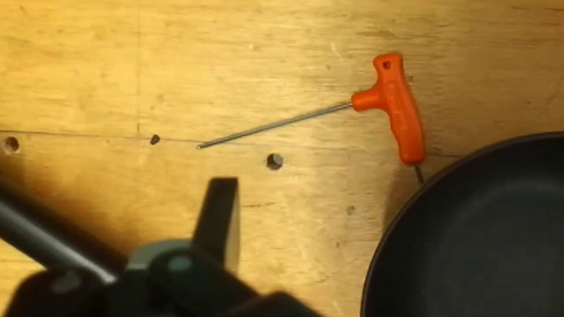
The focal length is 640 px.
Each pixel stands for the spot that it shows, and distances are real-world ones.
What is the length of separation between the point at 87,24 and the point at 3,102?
7.1cm

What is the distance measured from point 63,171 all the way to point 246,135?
0.11 m

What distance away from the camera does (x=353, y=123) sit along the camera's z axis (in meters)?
0.34

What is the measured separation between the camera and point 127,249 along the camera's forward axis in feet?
1.24

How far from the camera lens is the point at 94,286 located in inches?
4.27

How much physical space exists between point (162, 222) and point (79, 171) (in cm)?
5.8

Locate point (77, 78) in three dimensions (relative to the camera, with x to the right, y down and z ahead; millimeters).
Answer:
(-118, -47, 367)

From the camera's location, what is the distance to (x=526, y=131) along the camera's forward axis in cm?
32.4

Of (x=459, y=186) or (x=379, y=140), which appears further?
(x=379, y=140)

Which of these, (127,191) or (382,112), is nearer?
(382,112)

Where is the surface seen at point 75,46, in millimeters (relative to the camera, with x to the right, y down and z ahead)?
(-118, -65, 364)

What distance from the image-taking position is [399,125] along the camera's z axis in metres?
0.33

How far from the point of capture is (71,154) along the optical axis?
0.38 metres

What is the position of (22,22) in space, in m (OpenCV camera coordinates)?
(-0.151, -0.079, 0.368)

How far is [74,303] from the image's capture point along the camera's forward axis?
0.10 metres

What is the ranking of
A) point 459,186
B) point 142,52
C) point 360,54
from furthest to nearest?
point 142,52
point 360,54
point 459,186

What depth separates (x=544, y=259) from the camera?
327 mm

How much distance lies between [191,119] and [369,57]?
105mm

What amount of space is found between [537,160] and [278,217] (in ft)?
0.46

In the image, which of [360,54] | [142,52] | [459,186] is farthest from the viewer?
[142,52]

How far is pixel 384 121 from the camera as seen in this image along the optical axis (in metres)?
0.34

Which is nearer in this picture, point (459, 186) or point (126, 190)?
point (459, 186)

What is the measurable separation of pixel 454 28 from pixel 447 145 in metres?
0.06
